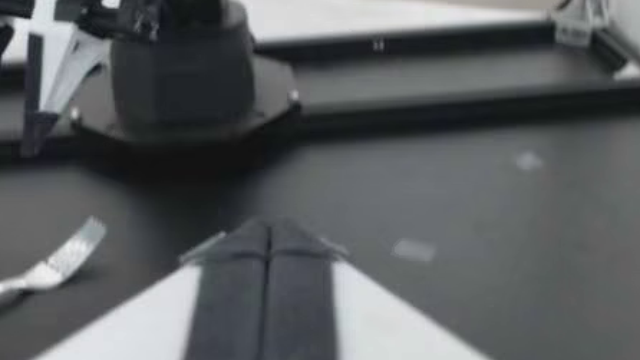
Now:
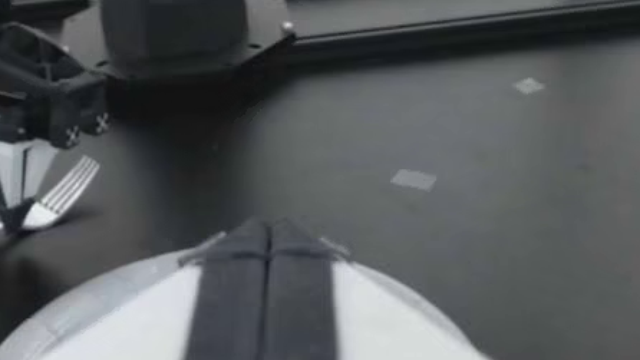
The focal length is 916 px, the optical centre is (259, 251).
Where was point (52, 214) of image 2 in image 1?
[57, 275]
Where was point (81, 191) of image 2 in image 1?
[86, 255]
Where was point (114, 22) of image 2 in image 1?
[124, 90]
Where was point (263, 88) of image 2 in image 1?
[268, 155]
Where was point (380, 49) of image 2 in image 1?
[384, 121]
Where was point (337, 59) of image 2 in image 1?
[342, 129]
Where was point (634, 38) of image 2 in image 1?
[632, 117]
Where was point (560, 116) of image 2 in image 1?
[558, 193]
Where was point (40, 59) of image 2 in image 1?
moved
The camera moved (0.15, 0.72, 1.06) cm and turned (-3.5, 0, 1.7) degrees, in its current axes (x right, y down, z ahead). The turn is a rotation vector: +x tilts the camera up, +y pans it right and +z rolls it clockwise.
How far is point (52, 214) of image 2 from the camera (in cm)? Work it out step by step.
Same point in image 1: (57, 275)
Lens distortion: small
With the camera's turn undone = (57, 275) rotated by (3.5, 0, -1.7) degrees = (57, 225)
Parallax in y = 225 - 214 = 11 px
Pixels from centre = 225 - 251 = -26 px
Depth = (focal length · move down - pixels from centre · move ahead) / parallax = (916 · 0.72 - (-26) · 1.06) / 11 = (659.52 - (-27.56)) / 11 = 687.08 / 11 = 62.5 cm
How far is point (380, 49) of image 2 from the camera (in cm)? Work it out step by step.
Same point in image 1: (384, 121)
Lens distortion: small
With the camera's turn undone = (384, 121) rotated by (3.5, 0, -1.7) degrees = (381, 60)
Parallax in y = 60 - 49 = 11 px
Pixels from centre = 60 - 251 = -191 px
Depth = (focal length · move down - pixels from centre · move ahead) / parallax = (916 · 0.72 - (-191) · 1.06) / 11 = (659.52 - (-202.46)) / 11 = 861.98 / 11 = 78.4 cm
